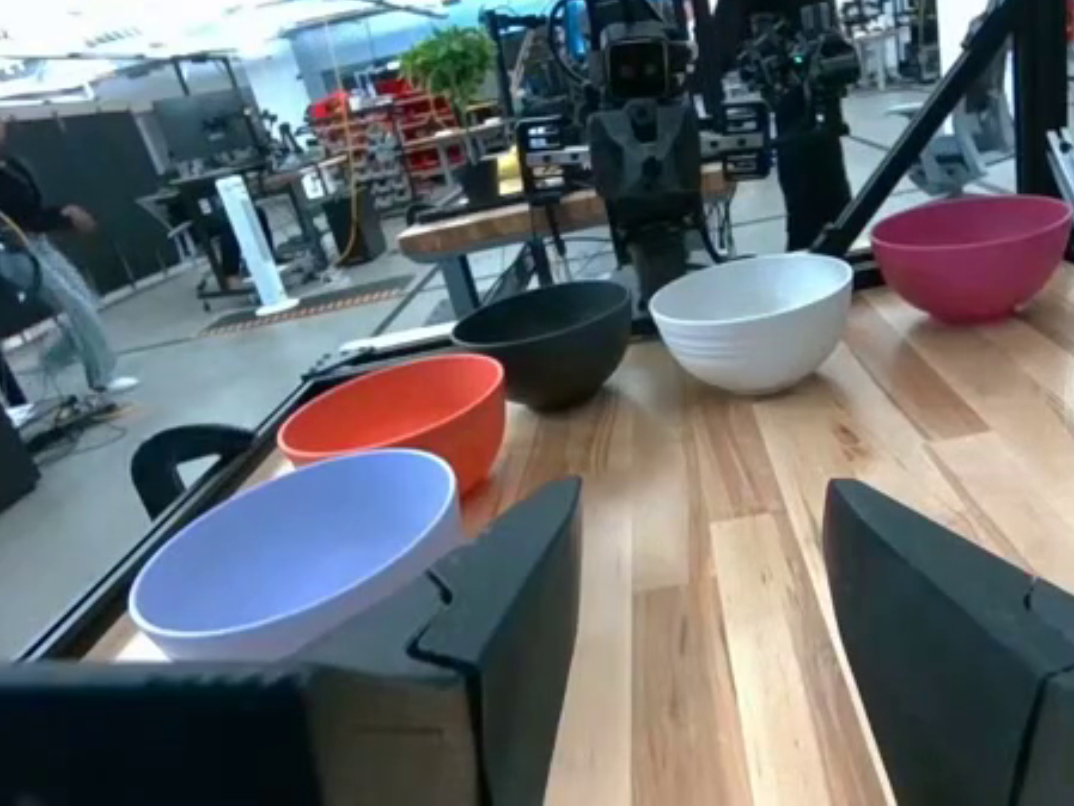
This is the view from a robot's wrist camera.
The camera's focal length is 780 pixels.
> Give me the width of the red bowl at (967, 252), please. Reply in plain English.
The red bowl at (967, 252) is roughly 13.6 centimeters across.
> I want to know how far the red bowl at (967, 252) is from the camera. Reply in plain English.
Judging by eye, the red bowl at (967, 252) is 56.8 centimeters from the camera.
